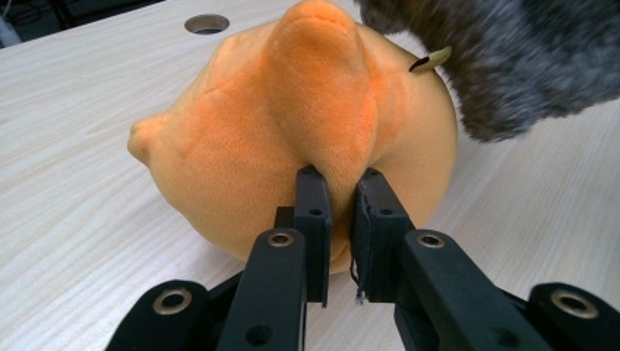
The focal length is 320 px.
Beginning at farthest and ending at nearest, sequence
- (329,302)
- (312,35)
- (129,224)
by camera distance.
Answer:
(129,224)
(329,302)
(312,35)

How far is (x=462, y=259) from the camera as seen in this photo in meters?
0.06

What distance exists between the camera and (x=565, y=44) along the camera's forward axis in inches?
4.87

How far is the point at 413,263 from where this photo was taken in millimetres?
67

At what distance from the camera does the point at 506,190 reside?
226 millimetres

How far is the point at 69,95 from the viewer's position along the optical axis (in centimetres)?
26.4

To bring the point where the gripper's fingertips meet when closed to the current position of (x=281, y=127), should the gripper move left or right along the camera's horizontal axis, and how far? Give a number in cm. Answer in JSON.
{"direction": "left", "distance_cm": 1.9}

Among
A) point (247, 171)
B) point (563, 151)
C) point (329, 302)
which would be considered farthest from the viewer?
point (563, 151)

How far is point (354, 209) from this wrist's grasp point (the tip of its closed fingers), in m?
0.02

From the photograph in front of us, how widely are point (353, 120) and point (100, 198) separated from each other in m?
0.19

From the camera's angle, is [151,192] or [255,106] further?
[151,192]

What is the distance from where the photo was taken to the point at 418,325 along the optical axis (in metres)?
0.07

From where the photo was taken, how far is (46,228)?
0.613 ft

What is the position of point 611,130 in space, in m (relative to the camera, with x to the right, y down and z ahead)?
(0.267, -0.039, 0.277)

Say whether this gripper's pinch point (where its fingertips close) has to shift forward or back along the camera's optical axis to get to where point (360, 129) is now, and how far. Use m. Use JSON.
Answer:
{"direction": "back", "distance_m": 0.018}

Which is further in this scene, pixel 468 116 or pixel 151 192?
pixel 151 192

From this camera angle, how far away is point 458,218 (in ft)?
0.68

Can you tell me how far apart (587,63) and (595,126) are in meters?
0.21

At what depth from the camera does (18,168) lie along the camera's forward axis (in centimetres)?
21.4

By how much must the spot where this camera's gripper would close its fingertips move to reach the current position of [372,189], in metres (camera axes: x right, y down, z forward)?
(0.008, -0.002, -0.021)

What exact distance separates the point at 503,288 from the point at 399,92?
0.469 ft

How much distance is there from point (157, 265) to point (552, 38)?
215mm

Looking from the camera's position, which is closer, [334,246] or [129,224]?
[334,246]

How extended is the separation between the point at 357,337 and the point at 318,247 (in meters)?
0.10

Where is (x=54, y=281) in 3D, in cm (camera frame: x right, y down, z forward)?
(-13.6, 5.7, 16.8)

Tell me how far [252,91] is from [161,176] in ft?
0.19

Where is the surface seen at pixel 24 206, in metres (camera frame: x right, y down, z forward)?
(-0.177, 0.020, 0.195)
